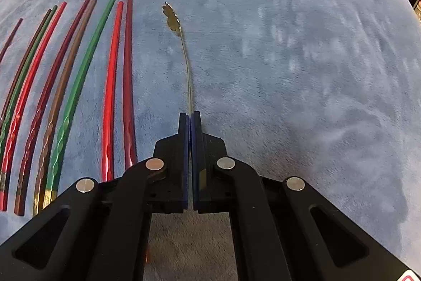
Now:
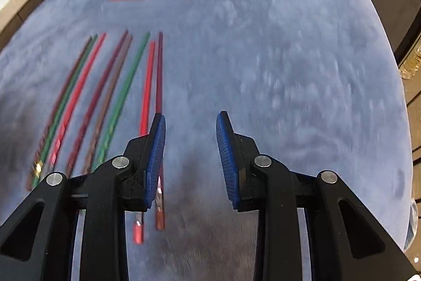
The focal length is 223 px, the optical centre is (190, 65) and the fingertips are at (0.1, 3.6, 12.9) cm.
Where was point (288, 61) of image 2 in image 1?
[300, 12]
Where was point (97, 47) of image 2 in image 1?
[55, 20]
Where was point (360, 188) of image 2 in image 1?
[409, 172]
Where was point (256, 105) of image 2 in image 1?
[266, 70]
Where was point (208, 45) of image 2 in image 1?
out of view
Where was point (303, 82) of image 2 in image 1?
[324, 36]
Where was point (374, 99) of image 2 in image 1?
[407, 58]
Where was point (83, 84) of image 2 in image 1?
[37, 66]
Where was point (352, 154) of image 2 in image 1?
[397, 129]
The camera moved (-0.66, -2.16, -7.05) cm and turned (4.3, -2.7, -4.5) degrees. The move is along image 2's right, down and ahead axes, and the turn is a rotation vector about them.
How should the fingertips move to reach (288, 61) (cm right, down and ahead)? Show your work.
Match in image 1: (300, 12)
Lens distortion: too large to triangulate
Depth by eye ≈ 24.4 cm
Right of the camera ≈ 11.5 cm
Down from the camera ≈ -0.4 cm
Offset = (right, down, depth) - fingertips = (11.5, -0.4, 24.4) - (0.1, 3.6, 12.9) = (11.4, -4.0, 11.5) cm
Would the fingertips close on that exact spot? no
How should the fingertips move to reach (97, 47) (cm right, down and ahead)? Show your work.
Match in image 1: (55, 20)
Lens distortion: too large to triangulate
Depth by eye ≈ 29.7 cm
Right of the camera ≈ -13.3 cm
Down from the camera ≈ -2.4 cm
Offset = (right, down, depth) - fingertips = (-13.3, -2.4, 29.7) - (0.1, 3.6, 12.9) = (-13.4, -6.0, 16.8) cm
Would the fingertips close on that exact spot? no
